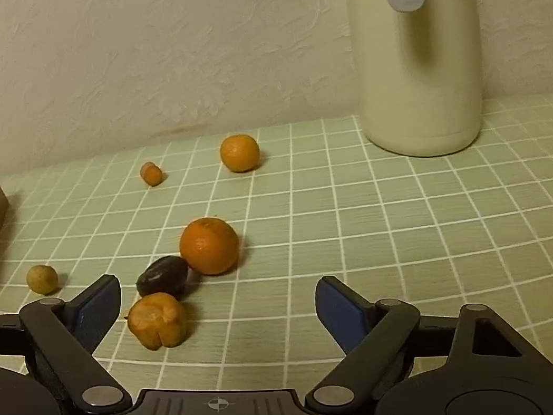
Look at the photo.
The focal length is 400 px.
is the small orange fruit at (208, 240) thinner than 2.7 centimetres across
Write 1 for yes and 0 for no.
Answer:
0
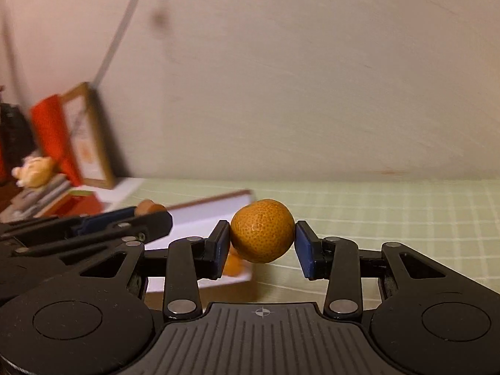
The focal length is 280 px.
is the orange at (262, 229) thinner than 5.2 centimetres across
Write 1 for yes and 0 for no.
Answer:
1
